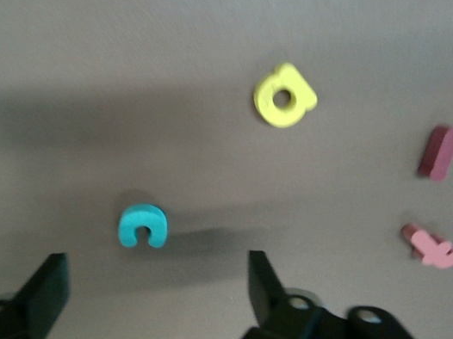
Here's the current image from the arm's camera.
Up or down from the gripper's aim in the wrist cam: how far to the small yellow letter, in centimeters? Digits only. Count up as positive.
8.9
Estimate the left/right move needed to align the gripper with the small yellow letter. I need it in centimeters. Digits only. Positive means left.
-5.8
